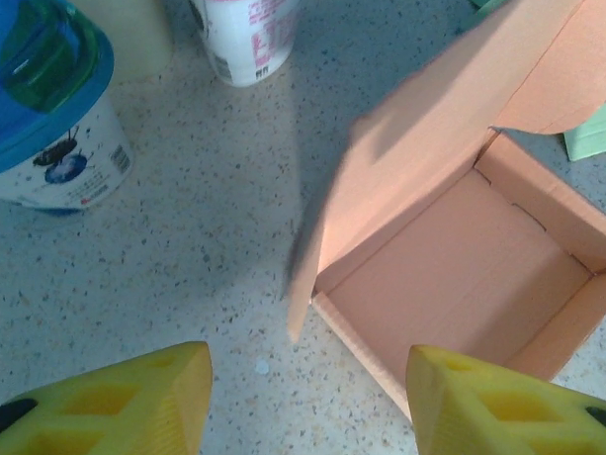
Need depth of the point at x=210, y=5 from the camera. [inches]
7.4
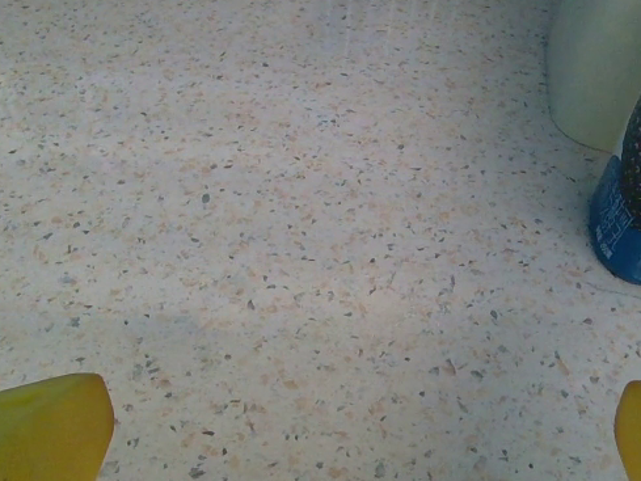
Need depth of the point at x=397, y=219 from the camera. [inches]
8.6
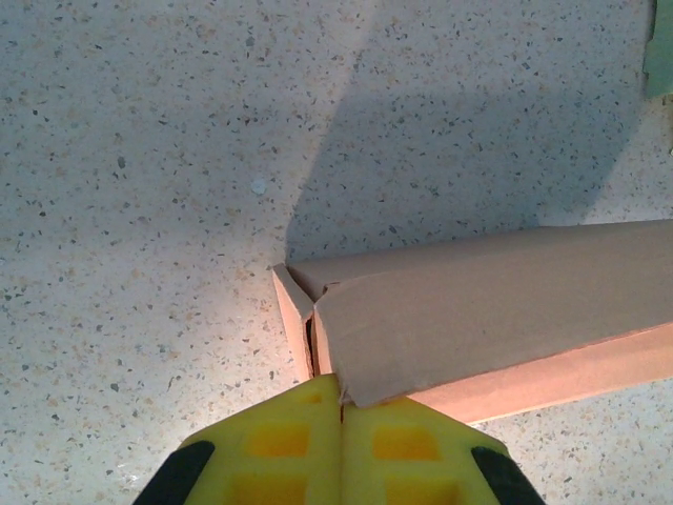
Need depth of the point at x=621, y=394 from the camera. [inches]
9.8
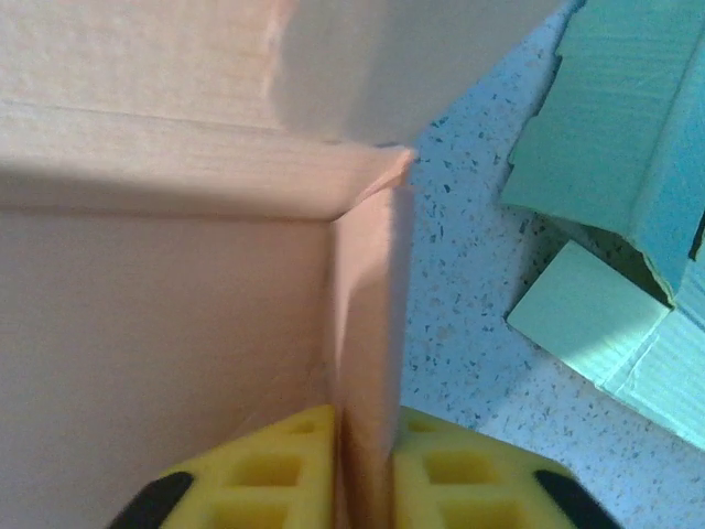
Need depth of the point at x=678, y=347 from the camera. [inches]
6.1
